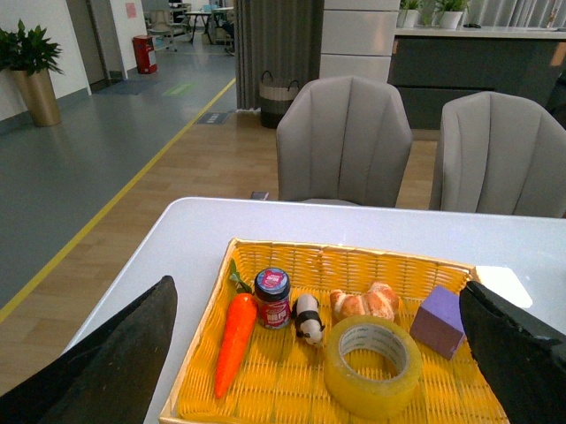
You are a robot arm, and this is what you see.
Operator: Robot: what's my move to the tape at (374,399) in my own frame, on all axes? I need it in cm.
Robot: 8.9 to the right / 28.2 down / 14.6 forward
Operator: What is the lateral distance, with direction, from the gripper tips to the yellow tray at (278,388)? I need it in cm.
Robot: 1.3 to the left
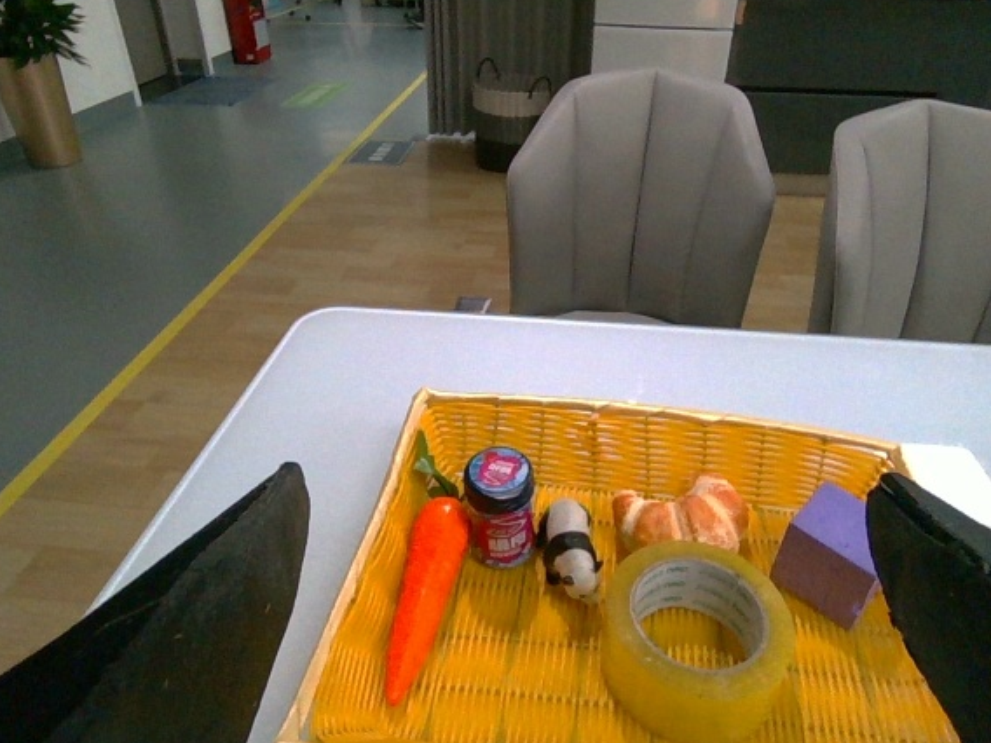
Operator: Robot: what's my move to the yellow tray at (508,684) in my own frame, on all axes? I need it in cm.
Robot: 1.3 to the left / 31.8 down / 18.3 forward
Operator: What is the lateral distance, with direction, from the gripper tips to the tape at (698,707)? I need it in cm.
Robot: 8.9 to the right
